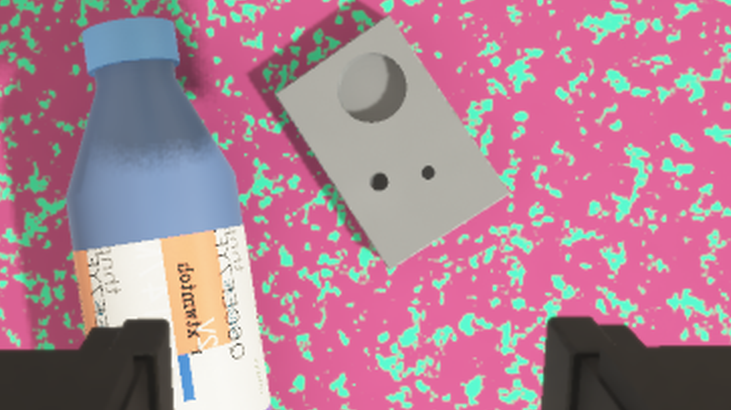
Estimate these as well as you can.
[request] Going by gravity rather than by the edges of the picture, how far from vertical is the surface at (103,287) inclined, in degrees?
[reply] Roughly 69 degrees.
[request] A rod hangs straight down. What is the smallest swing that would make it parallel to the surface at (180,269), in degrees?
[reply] Roughly 58 degrees.
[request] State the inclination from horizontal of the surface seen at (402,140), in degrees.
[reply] Roughly 0 degrees.
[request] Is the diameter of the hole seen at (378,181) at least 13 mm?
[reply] No.
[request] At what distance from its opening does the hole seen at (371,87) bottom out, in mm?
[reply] Roughly 7 mm.
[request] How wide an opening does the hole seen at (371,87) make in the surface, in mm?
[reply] Roughly 23 mm.
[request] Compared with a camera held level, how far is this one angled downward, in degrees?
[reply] Roughly 83 degrees.
